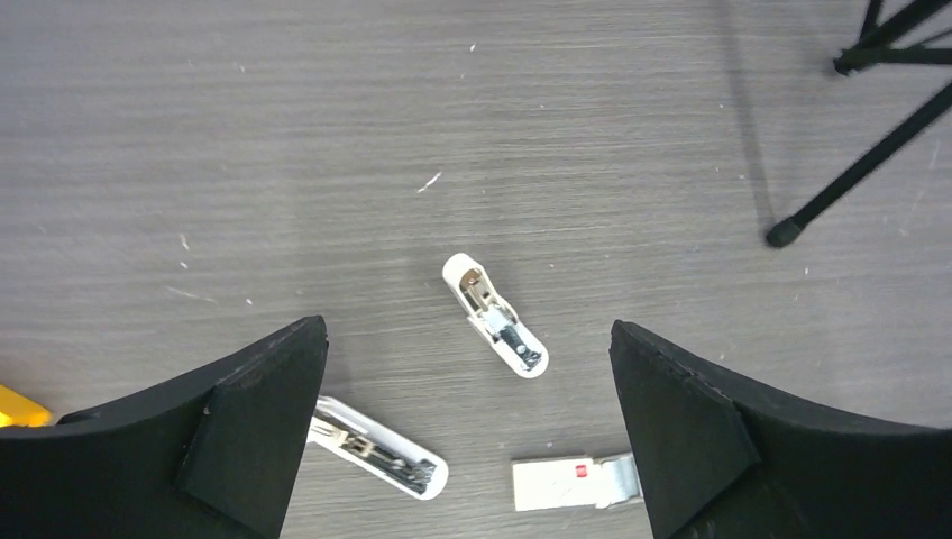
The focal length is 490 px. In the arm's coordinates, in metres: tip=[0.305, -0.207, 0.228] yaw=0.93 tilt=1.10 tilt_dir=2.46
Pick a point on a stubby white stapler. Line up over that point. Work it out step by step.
Stubby white stapler: at (497, 325)
Where the gripper would land: (445, 361)
Gap right in the picture ≈ 0.036 m
Gap up in the picture ≈ 0.025 m
Picture right, in the arm's axes = (cos(yaw), sin(yaw)) = (cos(0.93), sin(0.93)) = (0.598, 0.802)
Picture up, in the arm's axes = (-sin(yaw), cos(yaw)) = (-0.802, 0.598)
Move = gap right × picture right + gap up × picture up = 0.036 × (0.598, 0.802) + 0.025 × (-0.802, 0.598) = (0.001, 0.044) m
Goal = tip + move = (0.305, -0.207) + (0.001, 0.044) = (0.306, -0.163) m
Length of the move = √(0.001² + 0.044²) = 0.044 m
Lined up already (within 0.02 m)? 0.044 ≥ 0.02, so no
